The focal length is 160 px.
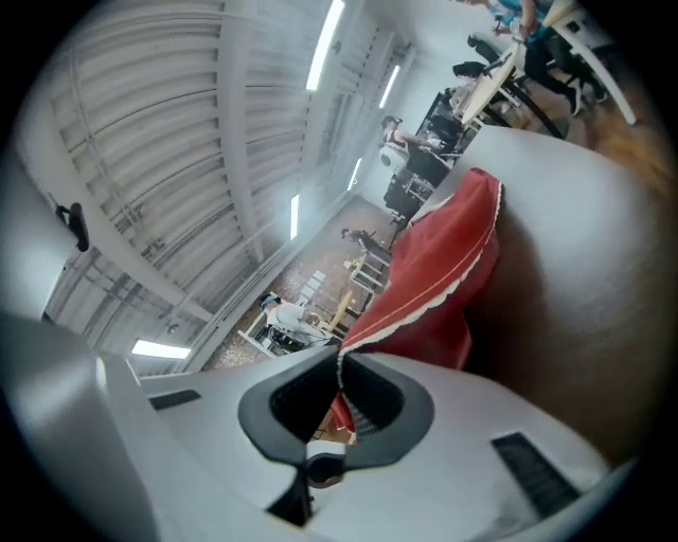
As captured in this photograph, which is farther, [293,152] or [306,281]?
[306,281]

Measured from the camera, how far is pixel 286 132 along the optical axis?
7.109 ft

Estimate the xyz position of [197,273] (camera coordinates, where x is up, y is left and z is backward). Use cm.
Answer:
(-11.9, 221.2, -203.1)

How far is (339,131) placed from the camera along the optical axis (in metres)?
3.154

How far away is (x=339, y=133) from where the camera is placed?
3.207m

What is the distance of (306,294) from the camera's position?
3870 millimetres

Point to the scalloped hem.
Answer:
[424,302]

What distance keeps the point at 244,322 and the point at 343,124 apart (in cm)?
508.1

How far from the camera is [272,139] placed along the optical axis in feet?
6.629

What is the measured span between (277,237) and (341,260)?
1.846 metres

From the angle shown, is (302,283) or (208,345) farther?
(302,283)

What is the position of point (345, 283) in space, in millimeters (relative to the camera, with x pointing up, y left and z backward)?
(-455, -195, -4234)

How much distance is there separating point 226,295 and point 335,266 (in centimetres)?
277.7

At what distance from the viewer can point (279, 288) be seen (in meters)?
3.756

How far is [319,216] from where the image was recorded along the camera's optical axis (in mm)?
4747

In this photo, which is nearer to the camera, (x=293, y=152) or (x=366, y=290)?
(x=293, y=152)

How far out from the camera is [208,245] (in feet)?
6.554

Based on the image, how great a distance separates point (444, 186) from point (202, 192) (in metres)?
2.420
